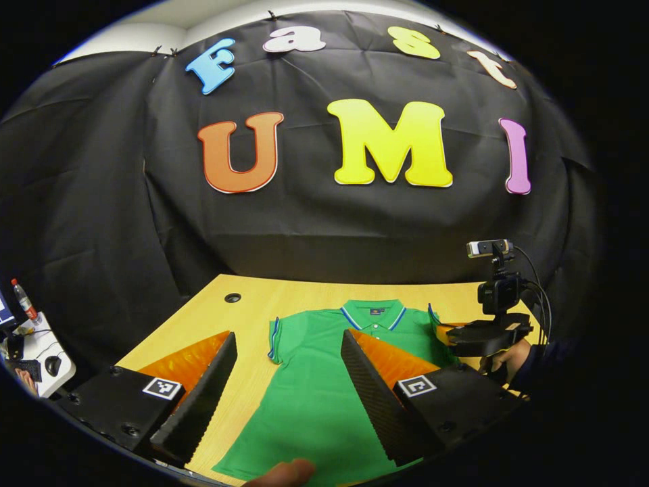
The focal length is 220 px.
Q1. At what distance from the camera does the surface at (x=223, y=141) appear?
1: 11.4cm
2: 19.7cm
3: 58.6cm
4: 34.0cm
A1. 3: 58.6cm

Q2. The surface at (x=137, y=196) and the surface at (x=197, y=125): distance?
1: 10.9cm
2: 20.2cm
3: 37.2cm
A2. 3: 37.2cm

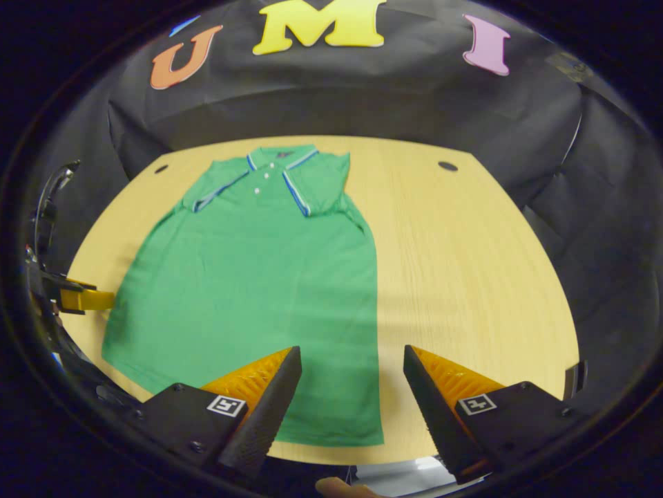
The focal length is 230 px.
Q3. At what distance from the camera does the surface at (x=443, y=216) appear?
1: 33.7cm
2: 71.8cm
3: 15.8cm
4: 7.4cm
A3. 1: 33.7cm

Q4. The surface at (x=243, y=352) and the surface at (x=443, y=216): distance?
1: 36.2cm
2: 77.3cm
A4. 1: 36.2cm

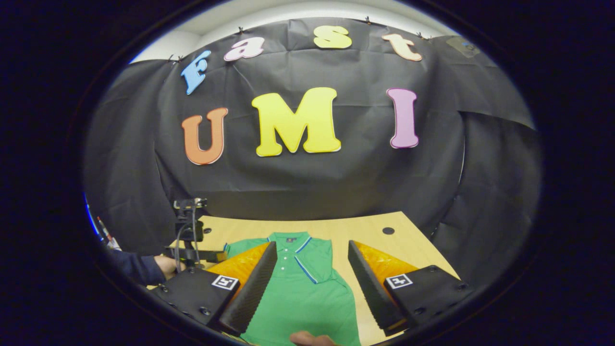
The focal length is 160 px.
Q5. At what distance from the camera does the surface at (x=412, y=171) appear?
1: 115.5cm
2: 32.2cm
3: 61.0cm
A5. 3: 61.0cm

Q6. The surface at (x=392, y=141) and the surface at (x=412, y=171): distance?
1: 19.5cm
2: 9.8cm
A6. 1: 19.5cm

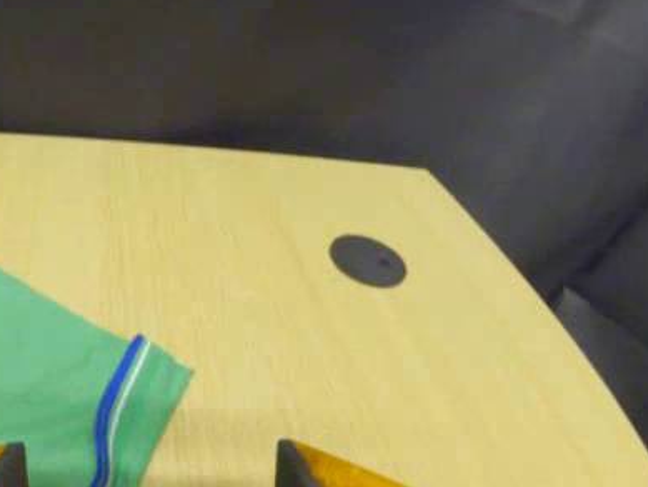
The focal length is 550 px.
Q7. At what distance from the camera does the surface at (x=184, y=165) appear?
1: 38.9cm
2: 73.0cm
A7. 1: 38.9cm

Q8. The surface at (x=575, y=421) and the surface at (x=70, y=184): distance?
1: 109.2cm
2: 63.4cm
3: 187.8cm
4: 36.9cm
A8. 4: 36.9cm

